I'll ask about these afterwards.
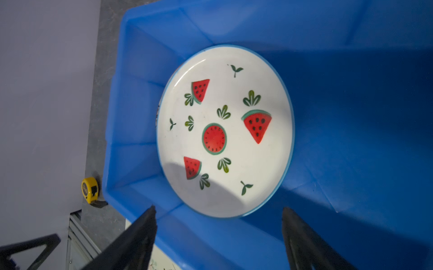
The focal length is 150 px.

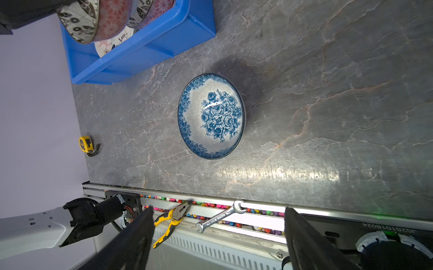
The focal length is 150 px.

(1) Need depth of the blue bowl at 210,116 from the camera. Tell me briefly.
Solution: 27cm from the camera.
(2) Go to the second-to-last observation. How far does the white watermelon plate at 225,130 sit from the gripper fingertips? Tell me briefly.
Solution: Close to 11cm.
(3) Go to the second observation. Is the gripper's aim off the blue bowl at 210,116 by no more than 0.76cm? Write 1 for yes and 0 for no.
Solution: 0
